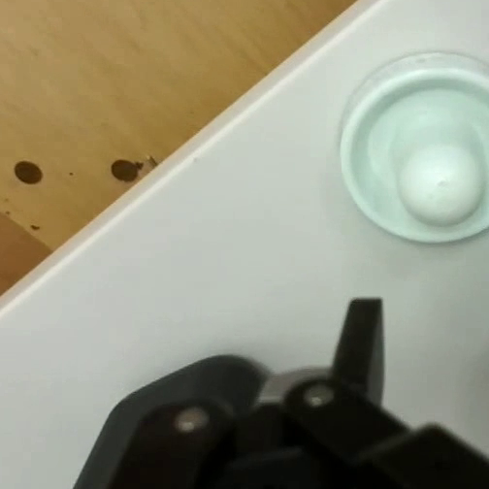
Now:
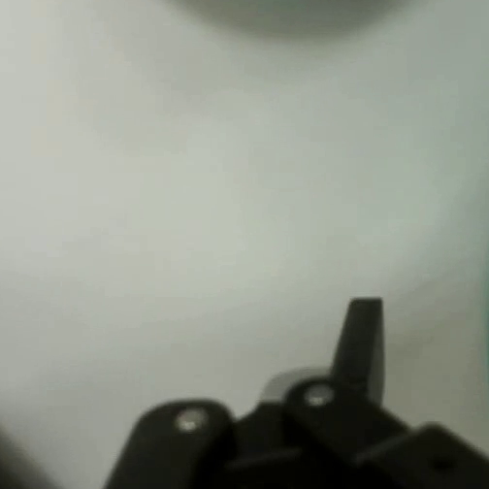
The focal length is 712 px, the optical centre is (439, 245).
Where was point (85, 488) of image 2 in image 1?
hidden
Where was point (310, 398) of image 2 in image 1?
on the gripper
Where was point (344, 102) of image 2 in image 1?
[472, 260]
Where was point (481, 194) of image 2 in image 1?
out of view
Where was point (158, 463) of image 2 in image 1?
on the gripper
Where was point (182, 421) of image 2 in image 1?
on the gripper
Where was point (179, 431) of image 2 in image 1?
on the gripper
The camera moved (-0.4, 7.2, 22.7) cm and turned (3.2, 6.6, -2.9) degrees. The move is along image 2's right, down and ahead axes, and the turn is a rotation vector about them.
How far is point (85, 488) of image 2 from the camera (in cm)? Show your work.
Match in image 1: hidden, so can't triangulate
Depth: about 24.7 cm
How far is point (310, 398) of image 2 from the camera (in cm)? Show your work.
Match in image 1: it moves with the camera, so can't triangulate
Depth: about 11.4 cm
